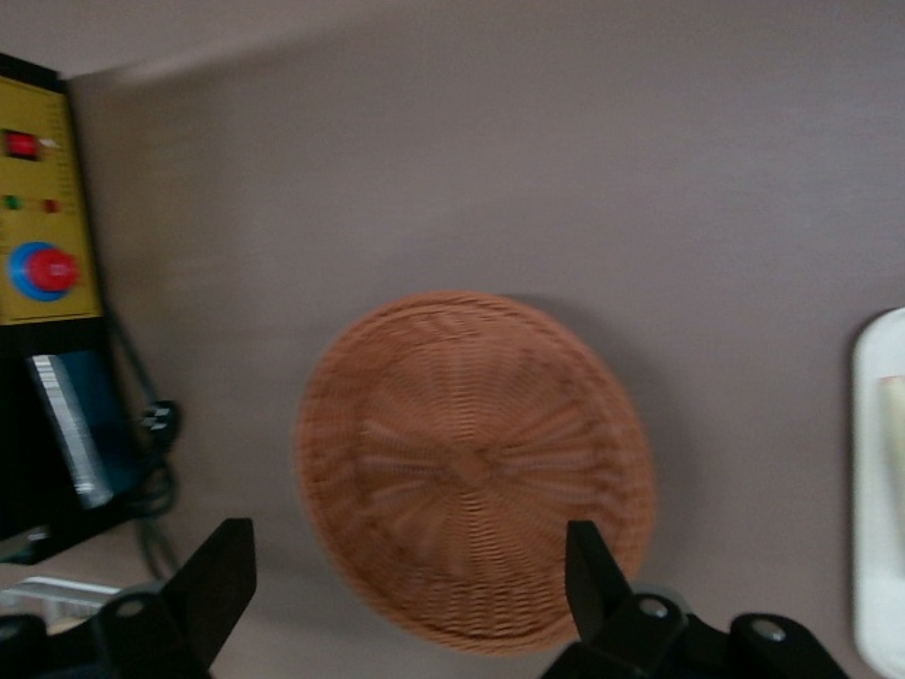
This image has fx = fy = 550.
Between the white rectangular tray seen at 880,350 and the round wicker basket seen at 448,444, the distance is 318 mm.
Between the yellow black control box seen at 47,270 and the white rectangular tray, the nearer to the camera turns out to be the white rectangular tray.
